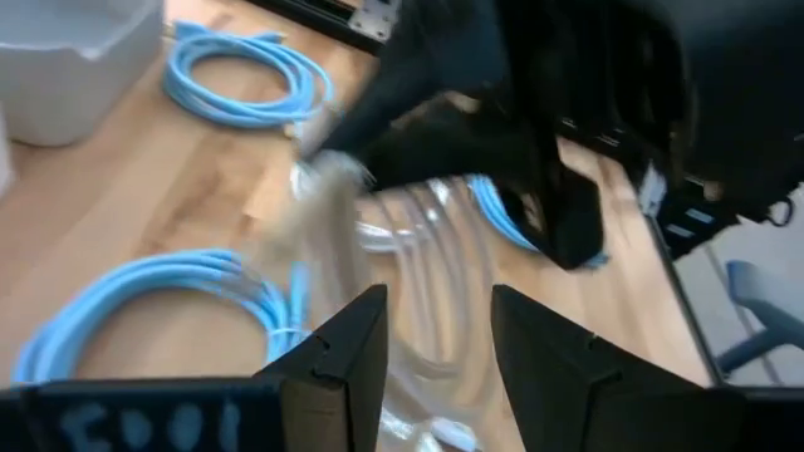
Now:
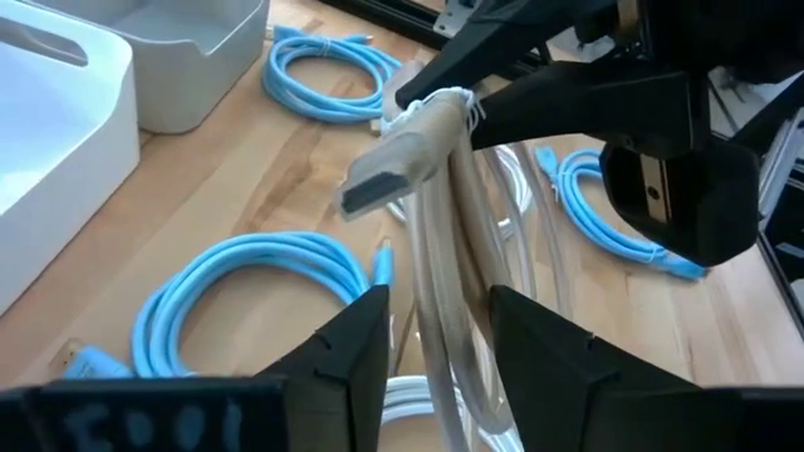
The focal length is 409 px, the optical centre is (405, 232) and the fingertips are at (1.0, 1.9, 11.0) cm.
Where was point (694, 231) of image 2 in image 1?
[555, 248]
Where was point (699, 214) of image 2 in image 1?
[557, 234]
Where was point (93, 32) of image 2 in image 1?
out of view
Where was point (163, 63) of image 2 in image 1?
[37, 71]
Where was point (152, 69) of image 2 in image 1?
[23, 78]
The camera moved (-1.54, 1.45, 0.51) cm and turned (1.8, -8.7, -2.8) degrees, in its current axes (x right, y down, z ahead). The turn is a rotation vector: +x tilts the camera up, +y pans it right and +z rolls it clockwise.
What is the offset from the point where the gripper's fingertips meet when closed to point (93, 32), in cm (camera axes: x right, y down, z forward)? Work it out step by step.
In image 1: out of view, so can't triangulate
Depth by eye ≈ 22.3 cm
Right of the camera ≈ -17.3 cm
Down from the camera ≈ -11.1 cm
Offset = (right, down, depth) - fingertips = (-17.3, -11.1, 22.3) - (1.0, 1.9, 11.0) = (-18.3, -13.0, 11.3) cm
Between the fingers? no
